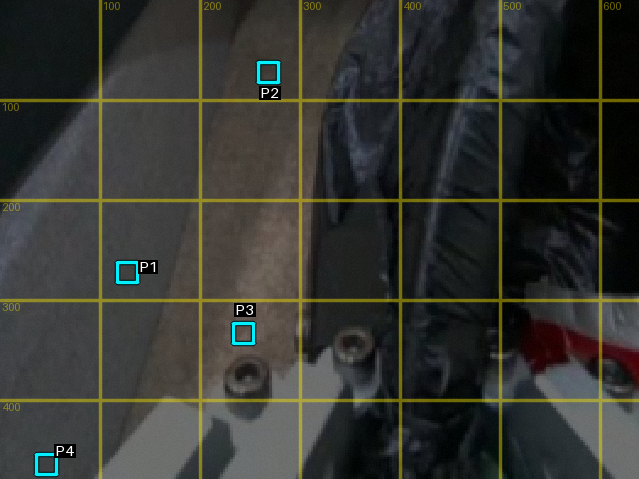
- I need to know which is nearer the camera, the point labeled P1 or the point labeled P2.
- the point labeled P1
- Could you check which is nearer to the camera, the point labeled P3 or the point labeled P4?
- the point labeled P4
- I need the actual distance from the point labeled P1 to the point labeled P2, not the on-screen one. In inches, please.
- approx. 12.6 in
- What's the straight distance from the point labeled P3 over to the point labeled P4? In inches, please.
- approx. 6.7 in
